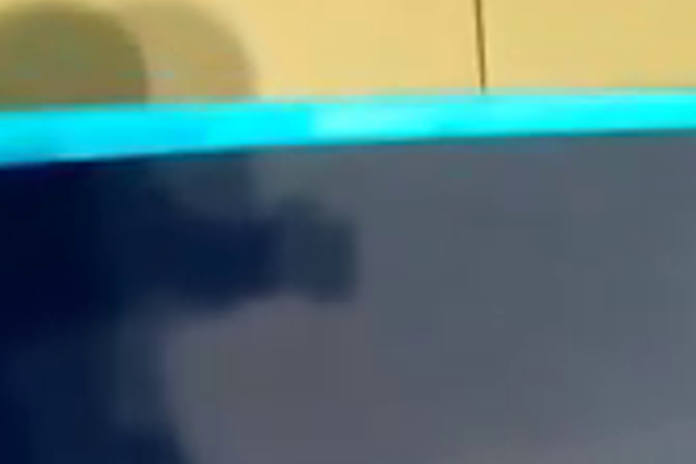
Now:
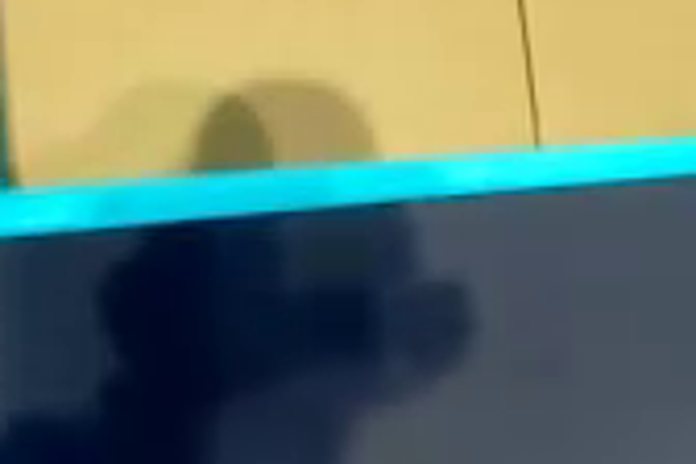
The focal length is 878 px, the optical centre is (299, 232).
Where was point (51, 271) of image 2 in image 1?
out of view
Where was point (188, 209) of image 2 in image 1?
[164, 146]
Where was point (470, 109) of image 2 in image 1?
[417, 52]
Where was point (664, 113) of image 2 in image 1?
[607, 67]
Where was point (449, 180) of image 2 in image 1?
[433, 126]
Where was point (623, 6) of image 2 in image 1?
out of view
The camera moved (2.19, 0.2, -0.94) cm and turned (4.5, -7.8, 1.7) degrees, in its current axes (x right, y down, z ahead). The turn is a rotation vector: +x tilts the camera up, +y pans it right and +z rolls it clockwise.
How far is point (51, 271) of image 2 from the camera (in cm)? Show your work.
Match in image 1: out of view, so can't triangulate
Estimated depth ≈ 34.0 cm
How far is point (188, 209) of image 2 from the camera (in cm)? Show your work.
Match in image 1: (164, 146)
Lens distortion: small
With the camera's turn undone = (164, 146) rotated by (-4.5, 7.8, -1.7) degrees = (284, 218)
Parallax in x = 284 - 188 = 96 px
Pixels from centre = 284 - 299 = -15 px
Depth = (focal length * move right - pixels from centre * move ahead) / parallax = (878 * 2.19 - (-15) * (-0.94)) / 96 = (1922.82 - 14.1) / 96 = 1908.72 / 96 = 19.9 cm
